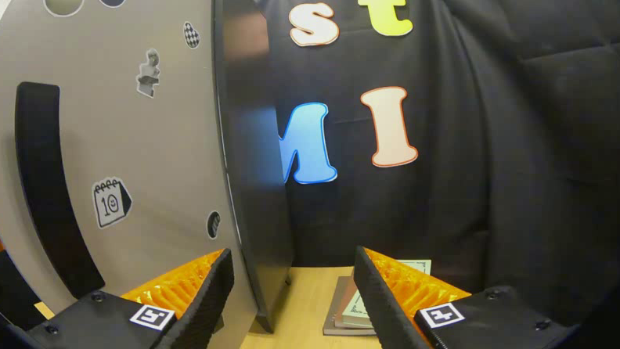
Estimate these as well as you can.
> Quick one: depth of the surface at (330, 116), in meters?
0.811
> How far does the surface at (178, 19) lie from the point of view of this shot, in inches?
9.5
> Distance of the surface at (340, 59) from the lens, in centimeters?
78.6
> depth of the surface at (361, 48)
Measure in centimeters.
77.2
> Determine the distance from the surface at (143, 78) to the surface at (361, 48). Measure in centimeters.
78.5
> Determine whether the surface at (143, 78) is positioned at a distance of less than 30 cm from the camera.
Yes
